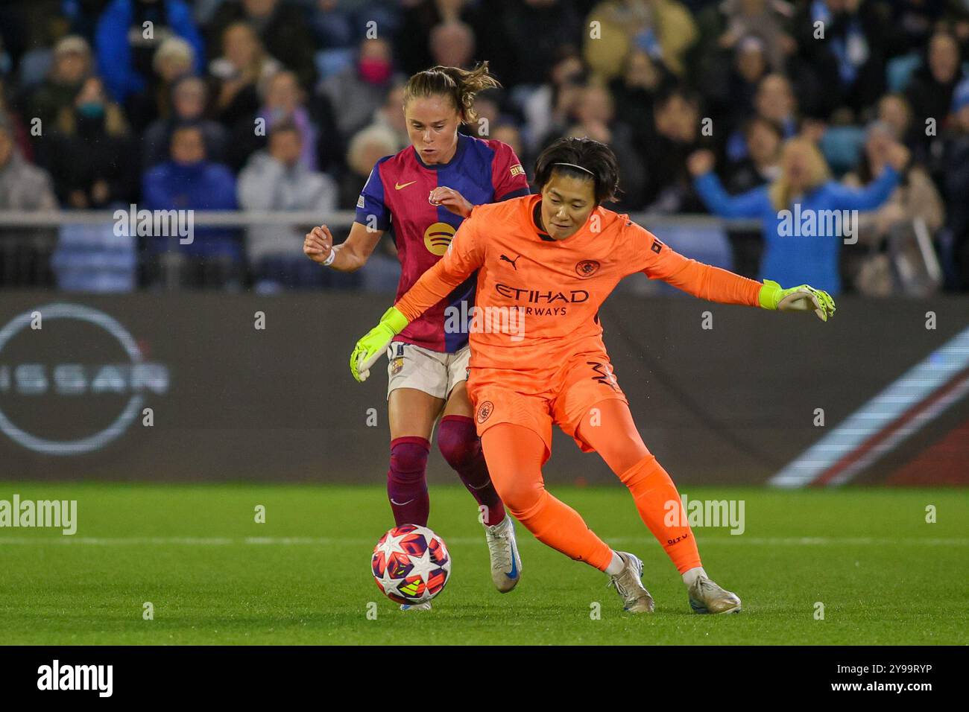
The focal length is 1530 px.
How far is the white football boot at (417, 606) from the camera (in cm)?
652.3
